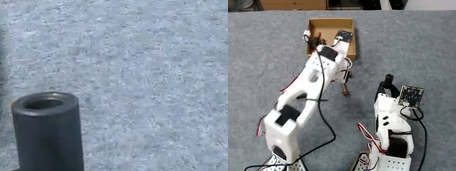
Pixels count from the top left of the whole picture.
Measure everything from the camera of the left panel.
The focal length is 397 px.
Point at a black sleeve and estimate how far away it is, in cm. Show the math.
Pixel: (48, 157)
Opposite edges: (18, 162), (82, 157)
Size in pixels = √((82 − 18)² + (162 − 157)²) = 64 px
True size ≈ 2.0 cm
Depth = focal length × true size ÷ size in pixels = 397 × 2.0 ÷ 64 = 12.4 cm
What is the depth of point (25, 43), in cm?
34.2
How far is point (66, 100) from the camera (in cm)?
12.2
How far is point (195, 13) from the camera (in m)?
0.340
